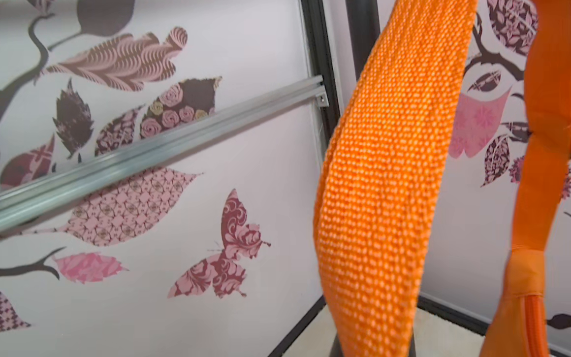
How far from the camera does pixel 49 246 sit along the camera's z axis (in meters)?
0.46

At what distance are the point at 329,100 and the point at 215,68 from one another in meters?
0.24

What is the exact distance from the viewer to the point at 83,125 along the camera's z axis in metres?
0.45

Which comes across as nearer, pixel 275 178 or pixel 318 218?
pixel 318 218

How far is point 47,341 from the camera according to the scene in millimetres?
476

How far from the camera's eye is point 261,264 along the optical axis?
2.208 ft

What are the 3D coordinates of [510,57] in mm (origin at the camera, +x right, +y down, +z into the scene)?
(332, -167, 419)

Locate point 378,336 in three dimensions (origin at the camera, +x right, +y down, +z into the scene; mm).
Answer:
(18, 28, 64)

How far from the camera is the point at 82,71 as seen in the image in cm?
43.2

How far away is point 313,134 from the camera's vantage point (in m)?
0.70

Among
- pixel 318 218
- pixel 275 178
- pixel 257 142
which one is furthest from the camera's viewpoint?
pixel 275 178

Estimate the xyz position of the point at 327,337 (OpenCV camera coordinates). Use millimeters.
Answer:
(85, 276, 643)

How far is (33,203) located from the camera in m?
0.41

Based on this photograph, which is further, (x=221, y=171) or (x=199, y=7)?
(x=221, y=171)

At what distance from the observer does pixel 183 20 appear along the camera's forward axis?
1.607ft

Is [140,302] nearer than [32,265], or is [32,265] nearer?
[32,265]

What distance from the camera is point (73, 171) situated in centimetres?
42.0

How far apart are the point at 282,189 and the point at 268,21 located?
294 mm

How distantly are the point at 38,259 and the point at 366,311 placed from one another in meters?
0.48

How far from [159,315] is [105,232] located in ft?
0.49

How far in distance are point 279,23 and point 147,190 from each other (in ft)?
1.10

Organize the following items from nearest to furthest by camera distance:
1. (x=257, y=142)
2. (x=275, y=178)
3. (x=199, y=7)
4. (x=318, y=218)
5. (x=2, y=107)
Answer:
(x=318, y=218) < (x=2, y=107) < (x=199, y=7) < (x=257, y=142) < (x=275, y=178)

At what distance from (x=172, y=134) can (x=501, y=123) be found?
0.49 metres
